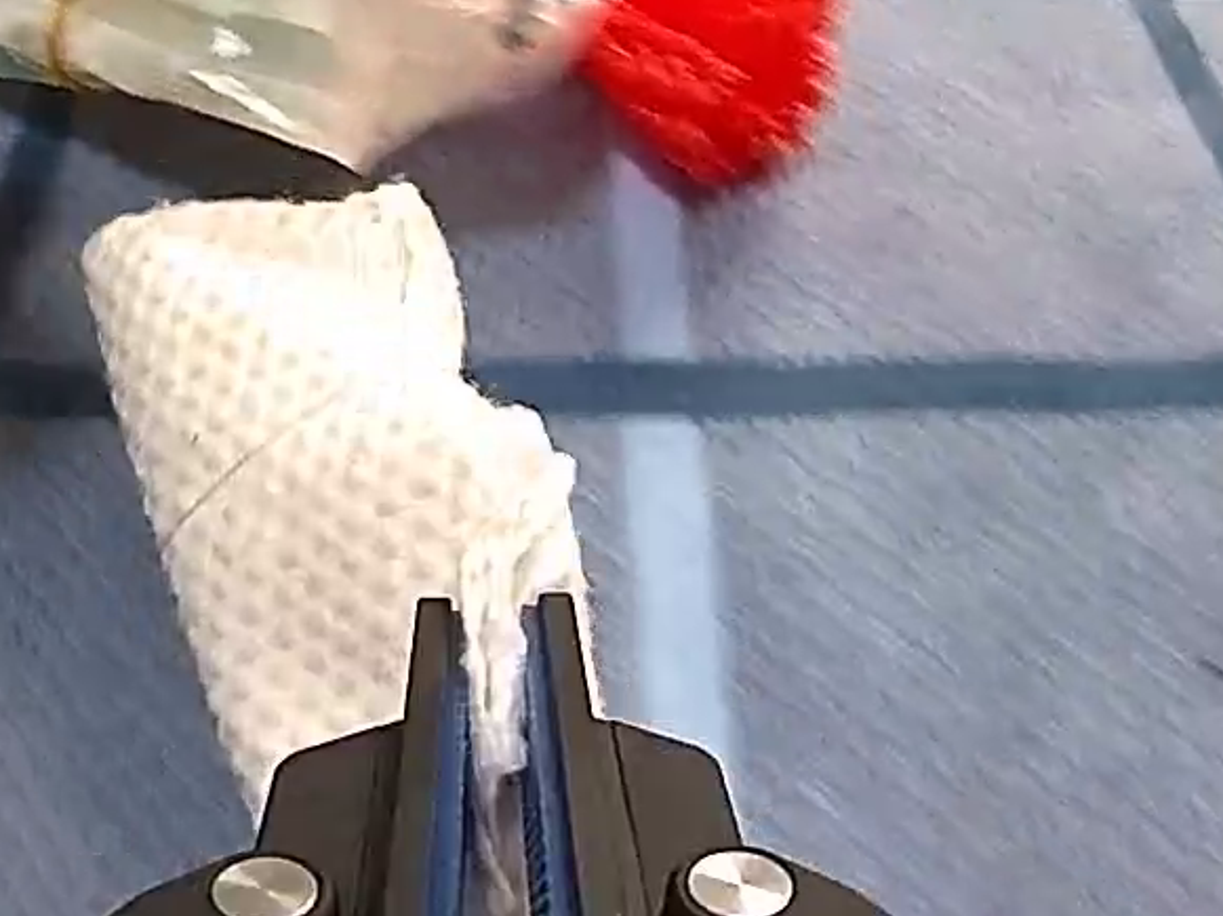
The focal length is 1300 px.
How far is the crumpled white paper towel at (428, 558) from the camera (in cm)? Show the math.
Physical size ≈ 4.4 cm
Endpoints: (186, 636), (572, 512)
Apparent size = √((572 − 186)² + (636 − 512)²) = 405 px
Distance = focal length × physical size / apparent size = 1300 × 4.4 / 405 = 14.1 cm
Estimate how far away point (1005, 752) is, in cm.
13.3
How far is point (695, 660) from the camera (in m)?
0.15
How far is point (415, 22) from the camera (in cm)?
17.0
